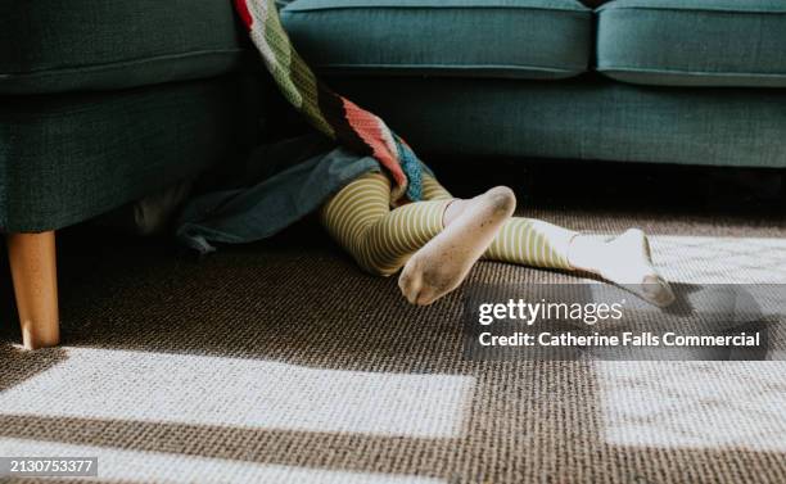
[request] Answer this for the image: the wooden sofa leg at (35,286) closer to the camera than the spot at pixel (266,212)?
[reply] Yep.
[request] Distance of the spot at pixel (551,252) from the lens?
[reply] 195.1 cm.
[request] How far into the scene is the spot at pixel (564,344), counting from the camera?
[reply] 166.5 cm.
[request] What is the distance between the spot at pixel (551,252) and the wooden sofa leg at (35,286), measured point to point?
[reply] 76.3 cm.
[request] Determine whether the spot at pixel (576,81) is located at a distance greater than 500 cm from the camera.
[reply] Nope.
